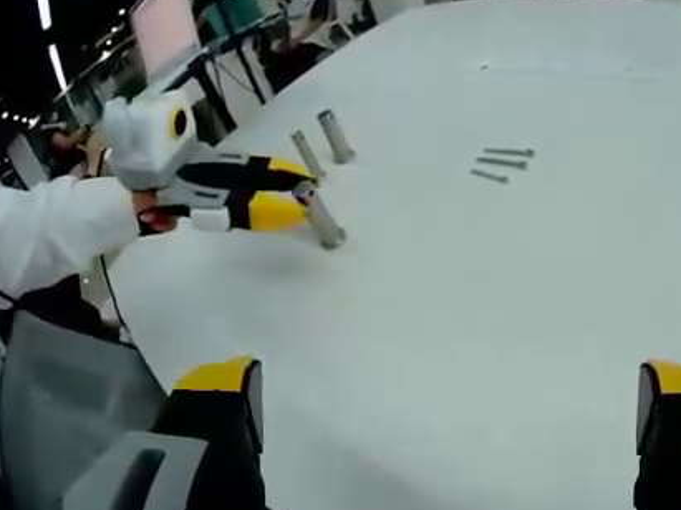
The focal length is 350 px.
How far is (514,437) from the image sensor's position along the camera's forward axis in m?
0.16

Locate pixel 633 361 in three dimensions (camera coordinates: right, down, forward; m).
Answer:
(0.161, 0.070, 0.143)

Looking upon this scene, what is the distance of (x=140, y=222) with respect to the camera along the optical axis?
28.6 centimetres

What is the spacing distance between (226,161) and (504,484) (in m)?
0.32

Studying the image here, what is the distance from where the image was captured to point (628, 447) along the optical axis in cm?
11.8

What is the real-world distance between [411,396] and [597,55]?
531mm

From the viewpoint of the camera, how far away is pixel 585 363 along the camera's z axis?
6.32 inches

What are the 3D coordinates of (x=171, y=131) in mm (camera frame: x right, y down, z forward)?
(-142, -90, 247)

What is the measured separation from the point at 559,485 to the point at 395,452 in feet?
0.31

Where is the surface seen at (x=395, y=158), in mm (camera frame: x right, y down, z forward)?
(58, -106, 372)

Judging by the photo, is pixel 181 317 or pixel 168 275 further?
pixel 168 275

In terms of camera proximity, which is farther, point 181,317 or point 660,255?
point 181,317

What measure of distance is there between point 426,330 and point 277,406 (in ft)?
0.40

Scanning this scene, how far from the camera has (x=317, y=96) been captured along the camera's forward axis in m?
0.62

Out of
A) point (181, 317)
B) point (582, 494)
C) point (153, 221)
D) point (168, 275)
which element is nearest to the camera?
point (582, 494)

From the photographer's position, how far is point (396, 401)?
0.20m

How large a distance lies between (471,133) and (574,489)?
0.35 meters

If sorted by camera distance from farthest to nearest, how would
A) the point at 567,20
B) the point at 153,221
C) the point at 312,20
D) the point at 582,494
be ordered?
the point at 312,20 > the point at 567,20 > the point at 153,221 > the point at 582,494

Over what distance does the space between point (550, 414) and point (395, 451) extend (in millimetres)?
92

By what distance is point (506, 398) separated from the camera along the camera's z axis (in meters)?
0.17

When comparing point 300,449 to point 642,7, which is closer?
point 300,449

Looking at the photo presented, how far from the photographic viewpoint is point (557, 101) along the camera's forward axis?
320mm

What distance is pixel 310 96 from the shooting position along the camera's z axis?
2.072ft
